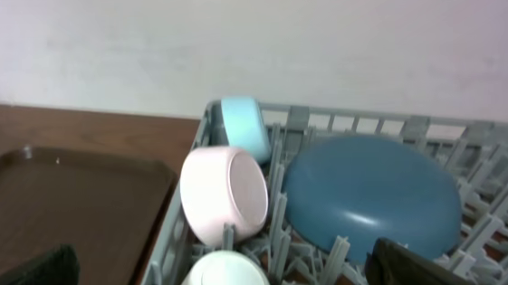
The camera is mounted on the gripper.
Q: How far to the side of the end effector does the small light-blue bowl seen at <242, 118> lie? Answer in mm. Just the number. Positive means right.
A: 30
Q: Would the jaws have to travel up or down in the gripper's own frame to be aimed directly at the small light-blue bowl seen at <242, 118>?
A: down
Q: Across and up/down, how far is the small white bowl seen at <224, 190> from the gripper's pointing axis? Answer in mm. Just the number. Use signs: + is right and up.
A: (5, -79)
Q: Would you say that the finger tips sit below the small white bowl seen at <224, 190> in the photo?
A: yes
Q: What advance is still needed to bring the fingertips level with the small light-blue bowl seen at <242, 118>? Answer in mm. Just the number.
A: 305
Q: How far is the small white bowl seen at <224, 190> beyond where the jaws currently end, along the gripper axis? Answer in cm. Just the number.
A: 18.1
